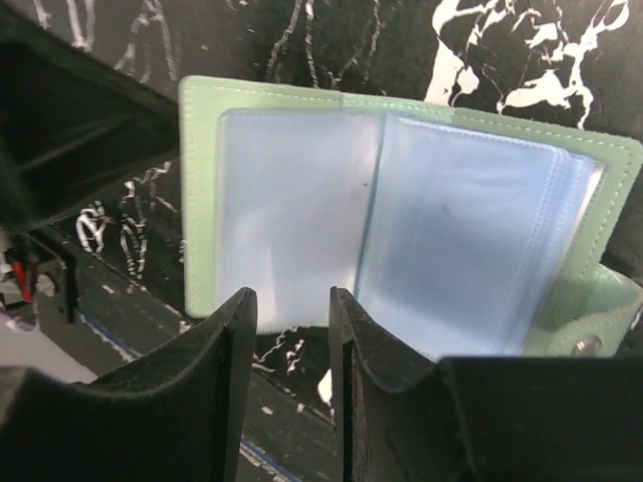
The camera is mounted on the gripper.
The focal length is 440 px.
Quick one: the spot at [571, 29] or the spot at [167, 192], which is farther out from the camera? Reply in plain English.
The spot at [167, 192] is further.
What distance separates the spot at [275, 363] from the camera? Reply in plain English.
Approximately 24.9 cm.
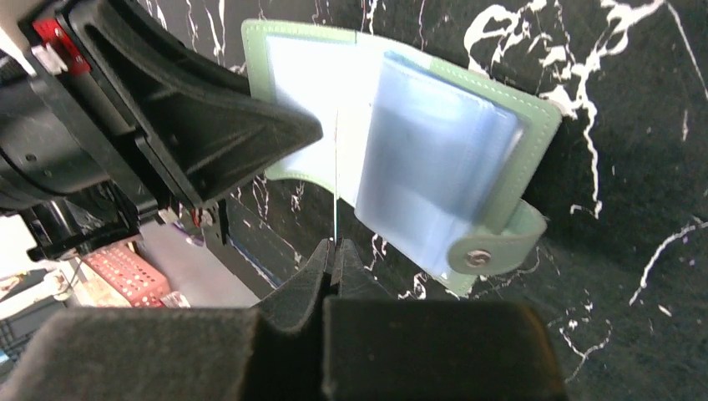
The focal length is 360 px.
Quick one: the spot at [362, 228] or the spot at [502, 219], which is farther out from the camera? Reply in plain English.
The spot at [362, 228] is further.
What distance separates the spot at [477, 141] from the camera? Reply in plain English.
Approximately 14.6 cm.
